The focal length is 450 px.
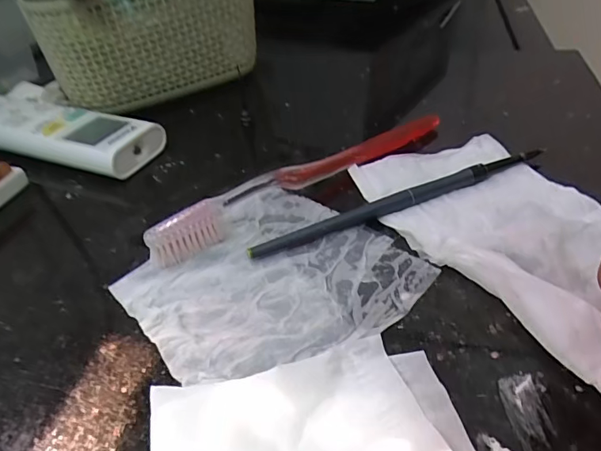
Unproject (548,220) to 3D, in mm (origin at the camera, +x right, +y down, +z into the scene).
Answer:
(111, -2, 202)

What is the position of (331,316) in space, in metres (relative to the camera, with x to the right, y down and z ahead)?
(0.012, 0.036, 0.178)

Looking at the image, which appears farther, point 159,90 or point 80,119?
point 159,90

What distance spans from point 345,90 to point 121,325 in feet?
1.95

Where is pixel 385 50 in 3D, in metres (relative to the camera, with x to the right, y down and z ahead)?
(0.118, -0.242, 0.625)

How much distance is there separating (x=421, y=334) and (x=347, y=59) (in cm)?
51.8

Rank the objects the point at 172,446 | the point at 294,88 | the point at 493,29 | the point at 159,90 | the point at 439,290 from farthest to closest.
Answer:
the point at 493,29
the point at 294,88
the point at 159,90
the point at 439,290
the point at 172,446

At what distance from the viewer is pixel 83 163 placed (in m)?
0.27

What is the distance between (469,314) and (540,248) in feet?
0.15

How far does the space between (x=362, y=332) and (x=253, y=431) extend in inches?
2.15

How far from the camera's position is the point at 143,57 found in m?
0.32

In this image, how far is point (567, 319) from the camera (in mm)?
154

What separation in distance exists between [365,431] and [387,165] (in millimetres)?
147

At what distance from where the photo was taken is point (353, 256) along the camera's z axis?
203mm

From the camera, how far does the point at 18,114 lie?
12.08 inches

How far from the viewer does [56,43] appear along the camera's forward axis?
298 millimetres

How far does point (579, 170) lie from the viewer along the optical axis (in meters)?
0.24

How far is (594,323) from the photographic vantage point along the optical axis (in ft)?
0.49

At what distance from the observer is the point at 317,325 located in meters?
0.17

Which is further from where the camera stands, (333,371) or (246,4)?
(246,4)

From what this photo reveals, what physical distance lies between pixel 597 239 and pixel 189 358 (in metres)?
0.18

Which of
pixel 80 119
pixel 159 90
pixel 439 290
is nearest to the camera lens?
pixel 439 290

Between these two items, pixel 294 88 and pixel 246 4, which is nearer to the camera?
pixel 246 4
